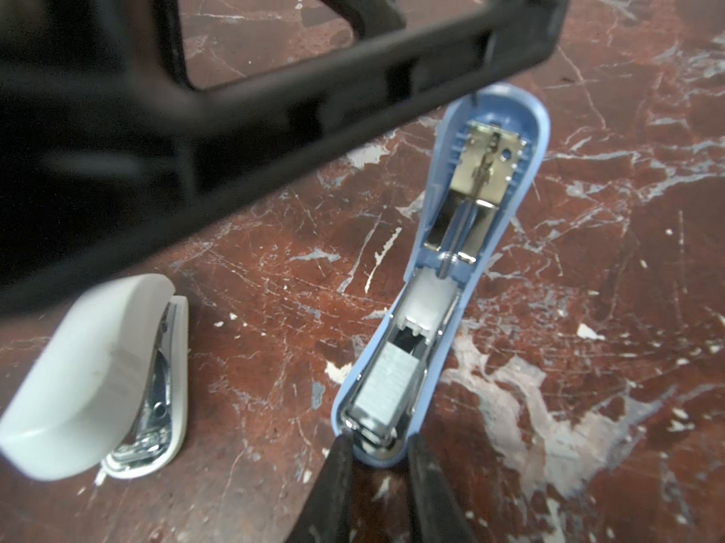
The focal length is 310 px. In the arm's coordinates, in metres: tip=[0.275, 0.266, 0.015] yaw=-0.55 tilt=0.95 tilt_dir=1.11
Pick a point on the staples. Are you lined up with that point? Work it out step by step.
Staples: pixel (387, 376)
Spot straight below the gripper: (373, 448)
Error right in the image ≈ 0.005 m
Error up in the image ≈ 0.021 m
Image right, in the arm's axes = (cos(yaw), sin(yaw)) = (cos(-0.55), sin(-0.55)) = (0.853, -0.523)
Image up, in the arm's axes = (-sin(yaw), cos(yaw)) = (0.523, 0.853)
Move = error right × image right + error up × image up = 0.005 × (0.853, -0.523) + 0.021 × (0.523, 0.853) = (0.015, 0.015) m
New position = tip + move = (0.275, 0.266) + (0.015, 0.015) = (0.290, 0.281) m
Length of the move = √(0.015² + 0.015²) = 0.021 m
Lined up (within 0.02 m)? 0.021 ≥ 0.02, so no
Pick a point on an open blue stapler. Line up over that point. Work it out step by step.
Open blue stapler: pixel (442, 291)
Spot straight below the gripper: (373, 448)
Error right in the image ≈ 0.025 m
Error up in the image ≈ 0.045 m
Image right, in the arm's axes = (cos(yaw), sin(yaw)) = (cos(-0.55), sin(-0.55)) = (0.853, -0.523)
Image up, in the arm's axes = (-sin(yaw), cos(yaw)) = (0.523, 0.853)
Move = error right × image right + error up × image up = 0.025 × (0.853, -0.523) + 0.045 × (0.523, 0.853) = (0.045, 0.025) m
New position = tip + move = (0.275, 0.266) + (0.045, 0.025) = (0.320, 0.291) m
Length of the move = √(0.045² + 0.025²) = 0.051 m
Lined up before the move (within 0.02 m)? 0.051 ≥ 0.02, so no
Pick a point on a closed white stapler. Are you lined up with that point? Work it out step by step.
Closed white stapler: pixel (94, 371)
Spot straight below the gripper: (373, 448)
Error right in the image ≈ -0.073 m
Error up in the image ≈ 0.018 m
Image right, in the arm's axes = (cos(yaw), sin(yaw)) = (cos(-0.55), sin(-0.55)) = (0.853, -0.523)
Image up, in the arm's axes = (-sin(yaw), cos(yaw)) = (0.523, 0.853)
Move = error right × image right + error up × image up = -0.073 × (0.853, -0.523) + 0.018 × (0.523, 0.853) = (-0.053, 0.054) m
New position = tip + move = (0.275, 0.266) + (-0.053, 0.054) = (0.222, 0.320) m
Length of the move = √((-0.053)² + 0.054²) = 0.076 m
Lined up (within 0.02 m)? 0.076 ≥ 0.02, so no
